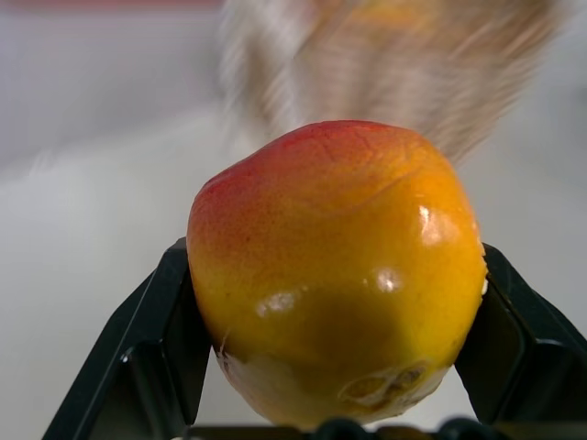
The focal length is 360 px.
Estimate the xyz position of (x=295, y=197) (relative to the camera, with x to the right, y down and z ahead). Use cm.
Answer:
(0.1, -0.4, 6.3)

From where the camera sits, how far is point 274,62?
0.187 meters

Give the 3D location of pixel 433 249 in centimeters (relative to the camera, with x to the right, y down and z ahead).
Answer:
(2.4, 0.5, 6.1)

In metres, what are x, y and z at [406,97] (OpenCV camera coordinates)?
(0.058, -0.063, 0.184)

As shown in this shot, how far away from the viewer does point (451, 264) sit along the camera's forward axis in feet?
0.207

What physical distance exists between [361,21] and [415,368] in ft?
0.518

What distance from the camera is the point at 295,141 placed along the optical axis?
71 mm

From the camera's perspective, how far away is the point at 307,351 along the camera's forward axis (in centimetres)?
6.1

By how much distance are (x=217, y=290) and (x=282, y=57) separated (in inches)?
6.02

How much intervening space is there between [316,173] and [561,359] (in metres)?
0.051

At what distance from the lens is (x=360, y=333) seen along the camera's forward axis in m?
0.059

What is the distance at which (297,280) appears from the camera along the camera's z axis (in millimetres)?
59

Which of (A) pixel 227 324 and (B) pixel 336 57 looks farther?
(B) pixel 336 57

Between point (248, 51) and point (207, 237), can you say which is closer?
point (207, 237)

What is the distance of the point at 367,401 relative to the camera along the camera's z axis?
67 mm

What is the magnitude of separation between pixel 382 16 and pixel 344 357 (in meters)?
0.160

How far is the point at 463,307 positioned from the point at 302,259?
0.031 meters

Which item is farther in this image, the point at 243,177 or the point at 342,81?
the point at 342,81

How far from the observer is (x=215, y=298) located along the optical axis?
6.4 centimetres

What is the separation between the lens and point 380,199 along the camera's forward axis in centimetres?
6.1

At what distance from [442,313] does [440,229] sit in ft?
0.047
